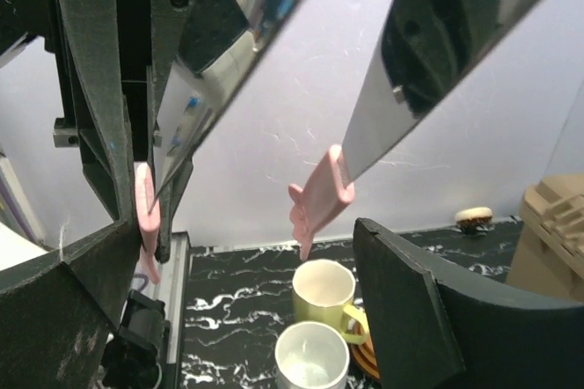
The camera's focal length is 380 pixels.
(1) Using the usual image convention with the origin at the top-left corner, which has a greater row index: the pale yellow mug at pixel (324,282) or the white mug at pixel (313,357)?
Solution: The white mug.
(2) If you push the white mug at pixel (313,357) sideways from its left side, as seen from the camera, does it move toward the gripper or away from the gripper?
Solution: Away from the gripper.
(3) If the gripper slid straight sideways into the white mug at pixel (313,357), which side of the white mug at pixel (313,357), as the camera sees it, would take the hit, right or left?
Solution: Left.
